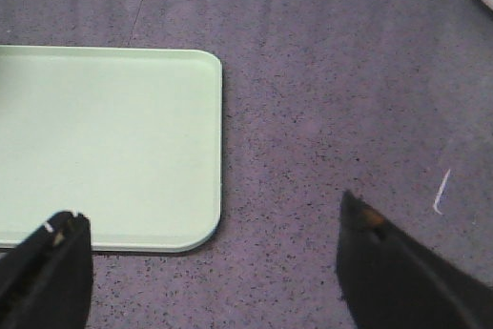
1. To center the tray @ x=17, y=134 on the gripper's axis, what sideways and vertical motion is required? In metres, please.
Move the gripper 0.173 metres left and 0.100 metres down.
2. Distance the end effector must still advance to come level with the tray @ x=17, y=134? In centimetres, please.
I'd say 29.6 centimetres.
